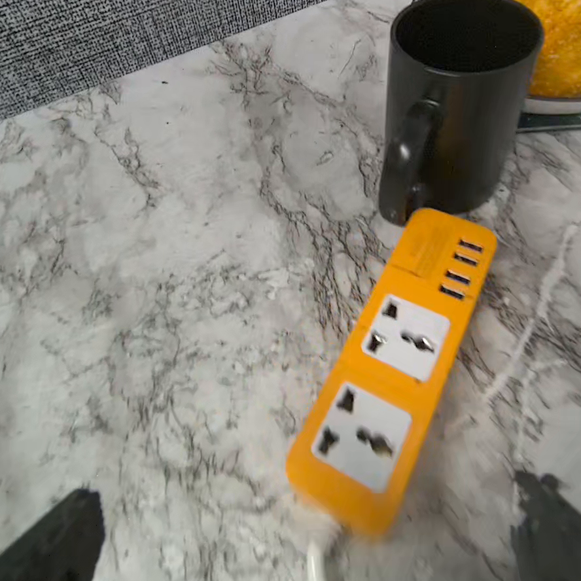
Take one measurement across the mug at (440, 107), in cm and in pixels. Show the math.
Physical size ≈ 7.3 cm
Edge pixels: (387, 104), (520, 114)
Size in the image = √((520 - 387)² + (114 - 104)²) = 133 px
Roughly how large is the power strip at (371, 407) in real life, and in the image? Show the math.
Physical size ≈ 15.0 cm
Edge pixels: (332, 514), (444, 213)
Size in the image = √((444 - 332)² + (514 - 213)²) = 321 px
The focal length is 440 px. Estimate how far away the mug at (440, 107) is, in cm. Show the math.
Distance = focal length × physical size / size in the image = 440 × 7.3 / 133 = 24.2 cm
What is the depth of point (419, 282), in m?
0.22
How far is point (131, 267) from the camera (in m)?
0.29
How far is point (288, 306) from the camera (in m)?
0.26
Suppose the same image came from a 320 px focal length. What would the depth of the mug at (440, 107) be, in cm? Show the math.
Distance = focal length × physical size / size in the image = 320 × 7.3 / 133 = 17.6 cm
